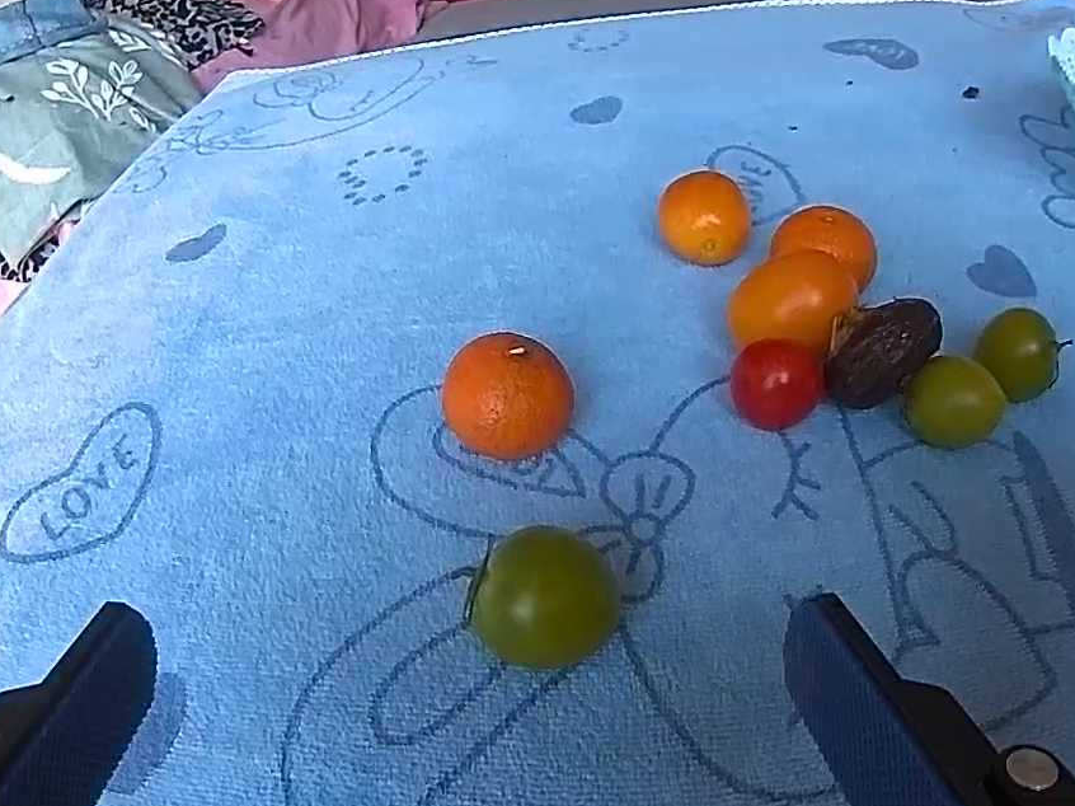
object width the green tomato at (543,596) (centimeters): 3.3
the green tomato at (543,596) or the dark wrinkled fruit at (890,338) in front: green tomato
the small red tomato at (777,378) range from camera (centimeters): 21.5
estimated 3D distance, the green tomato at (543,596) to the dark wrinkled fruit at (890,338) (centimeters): 12.5
